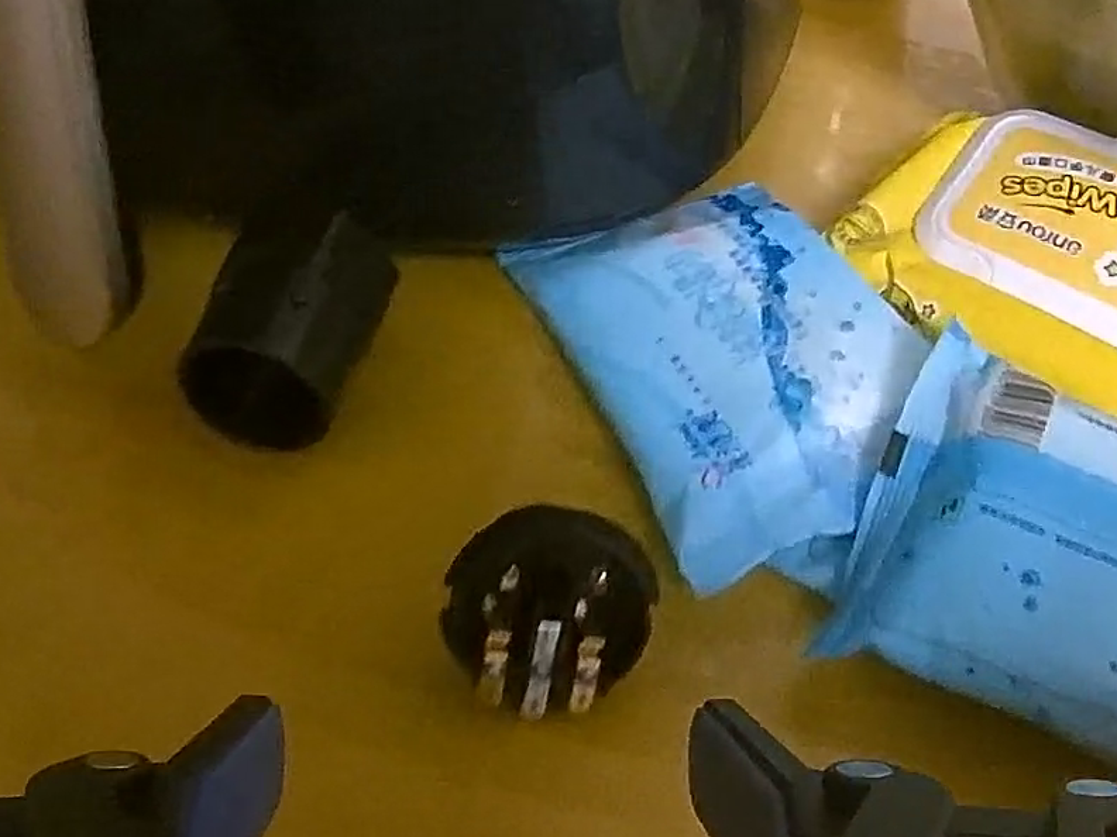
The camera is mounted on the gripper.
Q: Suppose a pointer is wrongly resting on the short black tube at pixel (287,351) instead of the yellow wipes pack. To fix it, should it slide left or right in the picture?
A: right
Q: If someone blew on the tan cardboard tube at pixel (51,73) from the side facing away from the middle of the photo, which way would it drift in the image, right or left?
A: right
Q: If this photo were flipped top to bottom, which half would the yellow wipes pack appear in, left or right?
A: right
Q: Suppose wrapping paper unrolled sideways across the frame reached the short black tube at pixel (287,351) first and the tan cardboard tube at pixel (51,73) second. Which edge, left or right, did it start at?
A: right
